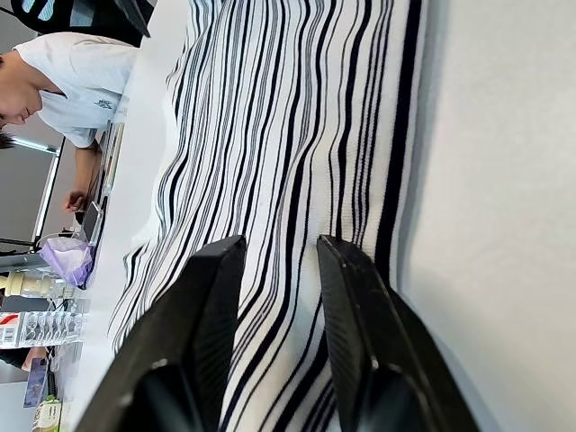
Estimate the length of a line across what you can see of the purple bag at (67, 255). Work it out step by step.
Actual size ≈ 8.6 cm
Opposite edges: (59, 275), (74, 239)
Size in pixels = √((74 - 59)² + (275 - 239)²) = 39 px
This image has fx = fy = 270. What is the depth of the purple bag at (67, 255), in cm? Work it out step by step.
Distance = focal length × actual size / size in pixels = 270 × 8.6 / 39 = 59.5 cm
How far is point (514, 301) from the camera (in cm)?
6.4
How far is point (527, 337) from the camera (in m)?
0.061
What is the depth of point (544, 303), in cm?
6.0
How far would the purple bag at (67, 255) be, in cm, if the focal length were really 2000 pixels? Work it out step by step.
Distance = focal length × actual size / size in pixels = 2000 × 8.6 / 39 = 441.0 cm
